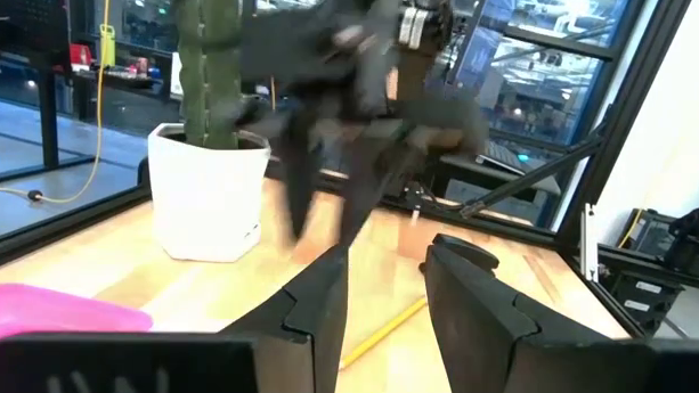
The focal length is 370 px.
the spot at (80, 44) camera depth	218.8 centimetres
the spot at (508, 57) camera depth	322.7 centimetres
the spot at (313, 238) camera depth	55.8 centimetres
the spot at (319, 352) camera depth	6.4 centimetres
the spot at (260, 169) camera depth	42.8 centimetres
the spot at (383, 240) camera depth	60.9 centimetres
